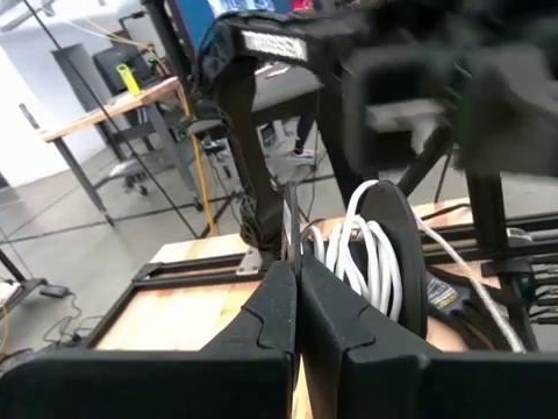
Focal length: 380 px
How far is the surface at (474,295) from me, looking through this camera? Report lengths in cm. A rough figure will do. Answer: The camera is 52 centimeters from the surface at (474,295).
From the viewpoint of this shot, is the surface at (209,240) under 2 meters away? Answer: Yes.
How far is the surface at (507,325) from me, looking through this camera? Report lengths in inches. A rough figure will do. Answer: The depth is 18 inches.
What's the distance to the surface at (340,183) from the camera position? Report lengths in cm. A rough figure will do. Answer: That's 108 centimeters.
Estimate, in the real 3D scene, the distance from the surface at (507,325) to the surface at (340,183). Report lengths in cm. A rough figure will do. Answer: Around 67 centimeters.
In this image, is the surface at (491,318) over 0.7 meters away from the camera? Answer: No.
